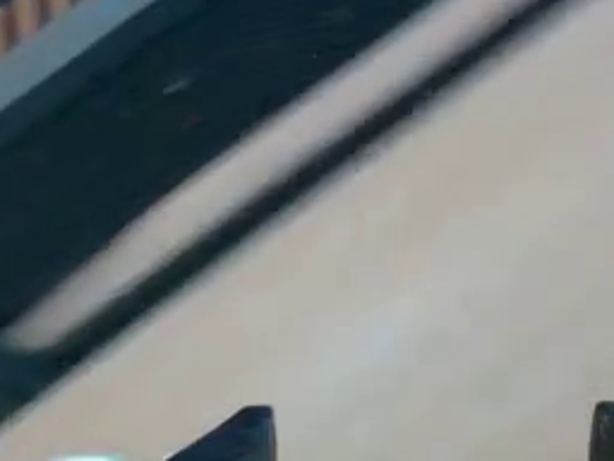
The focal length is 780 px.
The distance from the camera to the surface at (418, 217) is 0.25 m.
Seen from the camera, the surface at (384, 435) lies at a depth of 0.23 m.
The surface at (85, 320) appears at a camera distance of 0.29 m.
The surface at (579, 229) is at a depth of 0.25 m.
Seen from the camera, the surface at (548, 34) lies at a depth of 0.27 m.
